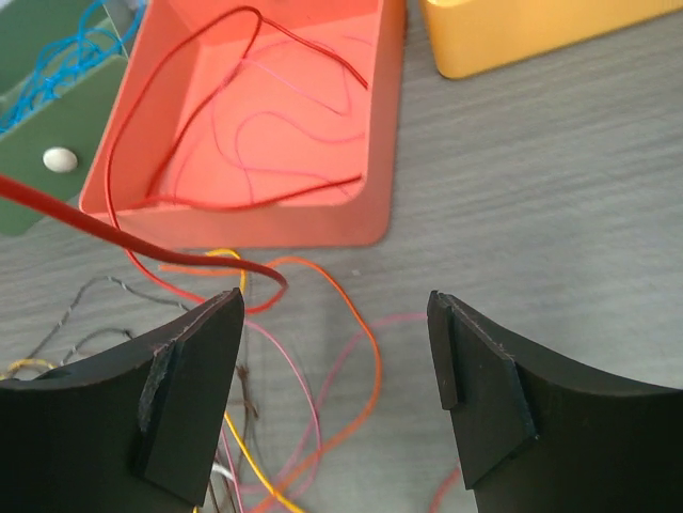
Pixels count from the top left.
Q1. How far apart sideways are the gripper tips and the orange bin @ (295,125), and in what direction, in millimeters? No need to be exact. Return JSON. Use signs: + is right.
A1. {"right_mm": -33}

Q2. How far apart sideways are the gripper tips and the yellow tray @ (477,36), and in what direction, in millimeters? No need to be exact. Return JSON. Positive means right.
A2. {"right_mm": 79}

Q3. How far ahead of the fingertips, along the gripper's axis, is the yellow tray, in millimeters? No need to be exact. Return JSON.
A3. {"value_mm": 168}

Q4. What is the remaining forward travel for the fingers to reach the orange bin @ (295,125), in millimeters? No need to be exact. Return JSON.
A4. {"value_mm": 182}

